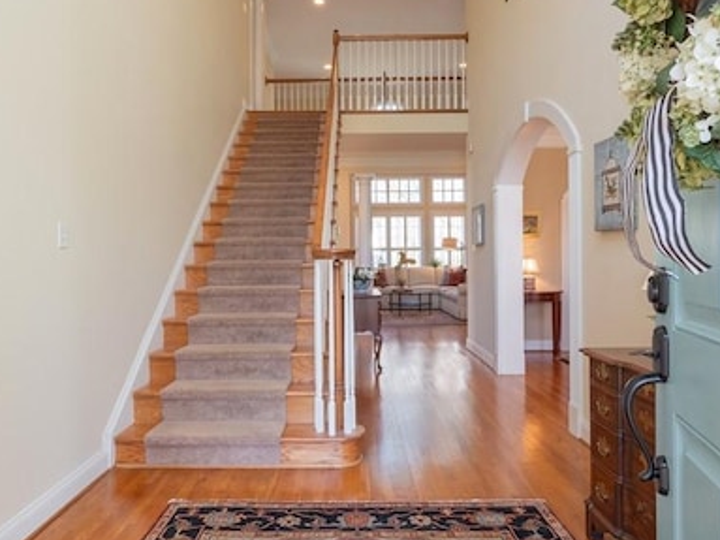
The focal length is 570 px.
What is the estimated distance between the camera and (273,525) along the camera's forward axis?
243 cm

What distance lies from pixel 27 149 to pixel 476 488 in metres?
2.55

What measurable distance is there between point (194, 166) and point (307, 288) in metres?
1.60

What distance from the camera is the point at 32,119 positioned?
236cm

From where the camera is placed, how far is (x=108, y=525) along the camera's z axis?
2.44 m

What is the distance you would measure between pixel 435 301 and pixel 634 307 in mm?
9302

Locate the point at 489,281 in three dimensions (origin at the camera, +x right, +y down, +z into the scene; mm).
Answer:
(1311, 109, 5810)

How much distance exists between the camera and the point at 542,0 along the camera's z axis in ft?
13.5

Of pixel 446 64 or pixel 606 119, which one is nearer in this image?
pixel 606 119

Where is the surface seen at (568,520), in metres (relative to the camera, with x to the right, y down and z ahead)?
(0.88, 1.06, 2.46)

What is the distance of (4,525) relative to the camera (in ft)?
7.08

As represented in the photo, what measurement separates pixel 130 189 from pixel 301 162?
2718 mm

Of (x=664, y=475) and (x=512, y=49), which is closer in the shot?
(x=664, y=475)

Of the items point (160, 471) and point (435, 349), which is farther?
point (435, 349)

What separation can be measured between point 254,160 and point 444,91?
3230 mm

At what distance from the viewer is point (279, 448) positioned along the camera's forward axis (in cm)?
309

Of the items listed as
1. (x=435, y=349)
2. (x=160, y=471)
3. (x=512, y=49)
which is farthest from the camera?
(x=435, y=349)

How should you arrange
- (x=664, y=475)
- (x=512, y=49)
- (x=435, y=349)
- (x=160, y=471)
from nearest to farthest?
(x=664, y=475), (x=160, y=471), (x=512, y=49), (x=435, y=349)

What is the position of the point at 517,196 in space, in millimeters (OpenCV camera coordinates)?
(1480, -695, 5366)

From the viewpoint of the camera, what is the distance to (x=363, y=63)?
27.9 ft

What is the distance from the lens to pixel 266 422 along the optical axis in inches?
130

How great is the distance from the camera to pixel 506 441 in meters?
3.49

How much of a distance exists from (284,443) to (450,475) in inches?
35.0
